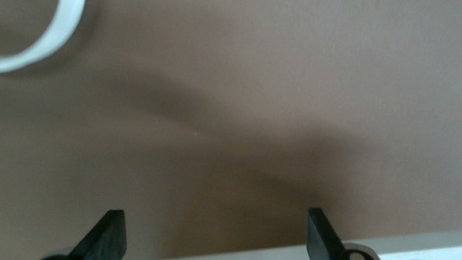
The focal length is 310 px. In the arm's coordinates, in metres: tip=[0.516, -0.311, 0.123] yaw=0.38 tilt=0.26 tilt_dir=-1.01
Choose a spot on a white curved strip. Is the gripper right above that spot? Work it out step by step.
White curved strip: at (63, 24)
Where the gripper would land: (218, 120)
Offset right in the image ≈ -0.116 m
Offset up in the image ≈ 0.093 m
Image right, in the arm's axes = (cos(yaw), sin(yaw)) = (cos(0.38), sin(0.38)) = (0.929, 0.371)
Image up, in the arm's axes = (-sin(yaw), cos(yaw)) = (-0.371, 0.929)
Move = offset right × image right + offset up × image up = -0.116 × (0.929, 0.371) + 0.093 × (-0.371, 0.929) = (-0.142, 0.043) m
Target = tip + move = (0.516, -0.311) + (-0.142, 0.043) = (0.374, -0.268) m
Length of the move = √((-0.142)² + 0.043²) = 0.148 m
Lined up (within 0.02 m)? 0.148 ≥ 0.02, so no
